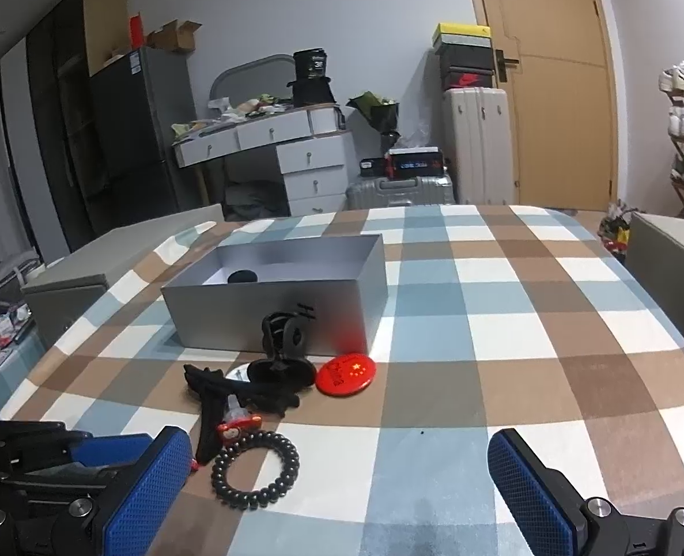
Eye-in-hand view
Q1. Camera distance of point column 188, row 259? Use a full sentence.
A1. From the viewpoint of this photo, point column 188, row 259 is 22.5 inches away.

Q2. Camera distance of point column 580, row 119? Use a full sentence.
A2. From the viewpoint of this photo, point column 580, row 119 is 68.1 inches away.

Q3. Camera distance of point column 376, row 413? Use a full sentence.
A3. From the viewpoint of this photo, point column 376, row 413 is 8.1 inches away.

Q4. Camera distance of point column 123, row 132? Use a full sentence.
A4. From the viewpoint of this photo, point column 123, row 132 is 69.9 inches away.

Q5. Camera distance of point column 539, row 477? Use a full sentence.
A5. From the viewpoint of this photo, point column 539, row 477 is 2.8 inches away.

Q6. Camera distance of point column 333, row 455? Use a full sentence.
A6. From the viewpoint of this photo, point column 333, row 455 is 7.1 inches away.

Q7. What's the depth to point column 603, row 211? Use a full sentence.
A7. The range from the camera to point column 603, row 211 is 76.0 inches.

